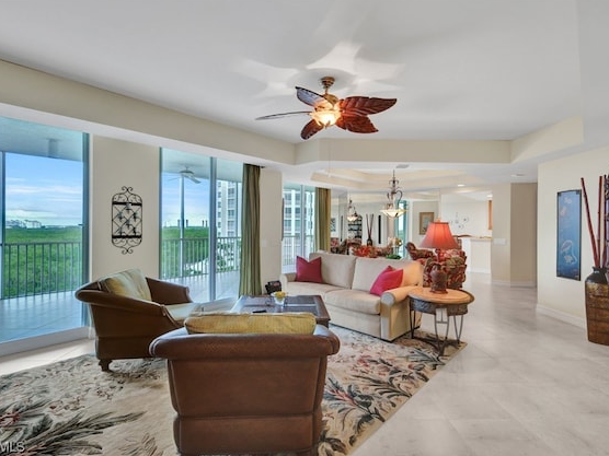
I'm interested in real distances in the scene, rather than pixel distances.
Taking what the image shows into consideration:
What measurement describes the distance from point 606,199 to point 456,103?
189 cm

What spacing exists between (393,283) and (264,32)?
3028 millimetres

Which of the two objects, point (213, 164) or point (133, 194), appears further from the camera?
point (213, 164)

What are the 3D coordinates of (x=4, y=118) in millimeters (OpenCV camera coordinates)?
(-3260, -1192, 3384)

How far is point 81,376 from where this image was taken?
2.89 metres

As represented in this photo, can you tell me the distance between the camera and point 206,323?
1779mm

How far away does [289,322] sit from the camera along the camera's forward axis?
1.81m

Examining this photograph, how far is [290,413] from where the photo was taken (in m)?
1.78

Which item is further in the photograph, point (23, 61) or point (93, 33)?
point (23, 61)

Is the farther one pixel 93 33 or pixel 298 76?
pixel 298 76

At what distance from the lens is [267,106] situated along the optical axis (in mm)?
3764

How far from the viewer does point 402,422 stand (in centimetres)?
229

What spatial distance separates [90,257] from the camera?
3.95 m

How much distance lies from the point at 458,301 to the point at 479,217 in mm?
7981

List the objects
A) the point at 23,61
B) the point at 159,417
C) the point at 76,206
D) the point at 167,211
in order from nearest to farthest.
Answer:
1. the point at 159,417
2. the point at 23,61
3. the point at 76,206
4. the point at 167,211

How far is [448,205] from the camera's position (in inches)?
422

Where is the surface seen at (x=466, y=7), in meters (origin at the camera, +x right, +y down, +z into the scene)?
(1.01, -1.39, 2.00)

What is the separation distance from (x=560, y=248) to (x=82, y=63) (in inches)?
258

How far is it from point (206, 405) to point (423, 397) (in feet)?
5.96

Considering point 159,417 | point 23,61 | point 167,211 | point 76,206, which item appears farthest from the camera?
point 167,211

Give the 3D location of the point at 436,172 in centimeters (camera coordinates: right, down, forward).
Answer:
(330, -140, 795)

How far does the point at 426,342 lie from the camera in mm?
3816

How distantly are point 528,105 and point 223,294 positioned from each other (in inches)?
204
